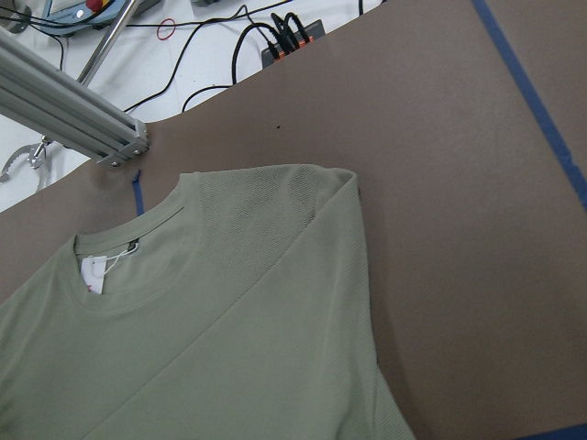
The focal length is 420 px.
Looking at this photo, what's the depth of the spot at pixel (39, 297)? 513 mm
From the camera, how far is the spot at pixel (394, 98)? 395 mm
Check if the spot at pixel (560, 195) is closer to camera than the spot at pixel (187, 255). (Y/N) Y
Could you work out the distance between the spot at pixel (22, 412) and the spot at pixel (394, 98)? 523 mm
